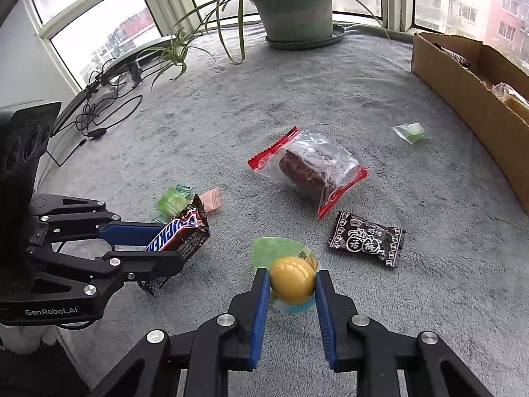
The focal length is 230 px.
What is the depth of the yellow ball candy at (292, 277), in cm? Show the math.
Physical size ~ 2.6 cm
Opposite edges: (292, 256), (292, 303)
Size in pixels = 303 - 256 = 47 px
Depth = focal length * physical size / size in pixels = 230 * 2.6 / 47 = 12.7 cm
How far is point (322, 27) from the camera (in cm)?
29.2
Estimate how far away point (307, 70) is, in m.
0.277
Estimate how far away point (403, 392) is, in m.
0.110
